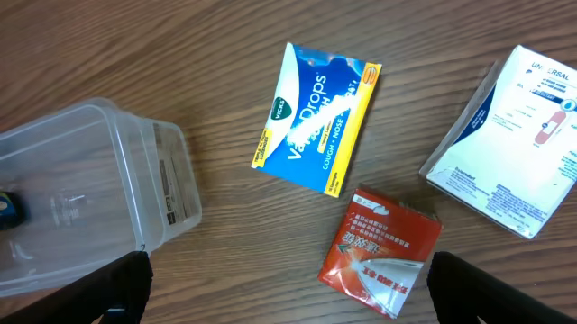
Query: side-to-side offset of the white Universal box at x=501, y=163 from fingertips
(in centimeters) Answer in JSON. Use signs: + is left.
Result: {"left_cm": -15}
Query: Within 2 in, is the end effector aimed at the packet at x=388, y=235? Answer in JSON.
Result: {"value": false}
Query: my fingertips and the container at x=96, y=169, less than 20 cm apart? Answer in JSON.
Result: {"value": false}
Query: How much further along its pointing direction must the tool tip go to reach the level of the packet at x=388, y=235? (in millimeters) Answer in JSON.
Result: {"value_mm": 114}
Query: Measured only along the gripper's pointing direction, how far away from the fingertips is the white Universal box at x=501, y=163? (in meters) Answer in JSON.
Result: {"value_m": 0.11}
